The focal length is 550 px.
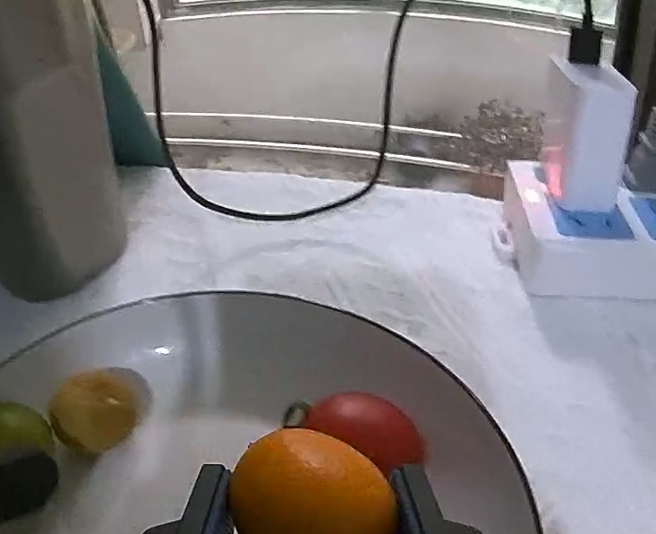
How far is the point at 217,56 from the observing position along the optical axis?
70.17 inches

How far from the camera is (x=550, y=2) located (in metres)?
1.56

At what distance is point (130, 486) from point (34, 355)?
0.06m

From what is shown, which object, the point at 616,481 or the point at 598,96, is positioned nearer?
the point at 616,481

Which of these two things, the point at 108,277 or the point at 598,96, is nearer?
the point at 598,96

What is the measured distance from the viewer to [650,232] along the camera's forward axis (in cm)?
20.4

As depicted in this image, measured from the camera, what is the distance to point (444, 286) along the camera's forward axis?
224mm

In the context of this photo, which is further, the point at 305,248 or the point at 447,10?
the point at 447,10

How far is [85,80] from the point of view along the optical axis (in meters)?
0.20

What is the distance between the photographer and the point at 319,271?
0.772ft

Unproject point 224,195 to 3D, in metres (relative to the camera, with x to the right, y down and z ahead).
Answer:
(-0.054, -0.038, 0.287)

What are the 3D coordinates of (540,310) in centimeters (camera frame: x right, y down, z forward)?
(8.5, 1.6, 20.9)

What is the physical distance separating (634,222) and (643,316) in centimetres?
4.0

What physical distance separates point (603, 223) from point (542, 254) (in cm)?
3.3

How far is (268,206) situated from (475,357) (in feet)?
0.43

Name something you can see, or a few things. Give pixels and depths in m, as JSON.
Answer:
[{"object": "round white ceramic plate", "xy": [497, 465], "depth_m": 0.125}, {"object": "white power strip", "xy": [603, 249], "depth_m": 0.202}, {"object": "red tomato", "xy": [370, 426], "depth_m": 0.135}, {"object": "glossy round orange", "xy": [312, 509], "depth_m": 0.095}]

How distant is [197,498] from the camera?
0.316 ft

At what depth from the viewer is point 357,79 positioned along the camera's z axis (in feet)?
5.65
